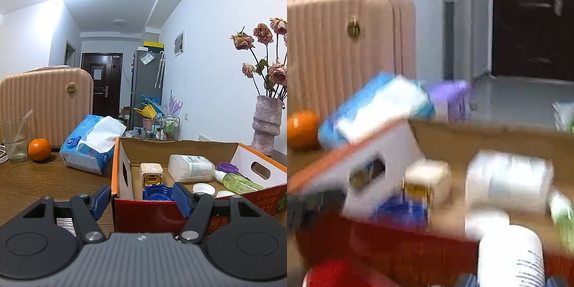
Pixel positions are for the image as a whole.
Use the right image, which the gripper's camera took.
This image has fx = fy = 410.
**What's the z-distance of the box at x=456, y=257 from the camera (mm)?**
269 millimetres.

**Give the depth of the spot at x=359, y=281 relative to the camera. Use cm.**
28.2 centimetres.

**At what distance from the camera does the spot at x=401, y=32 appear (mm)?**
669 millimetres.

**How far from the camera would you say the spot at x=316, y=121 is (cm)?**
63.7 centimetres.

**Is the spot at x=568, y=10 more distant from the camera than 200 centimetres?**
Yes.

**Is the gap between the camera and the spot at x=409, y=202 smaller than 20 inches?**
Yes.

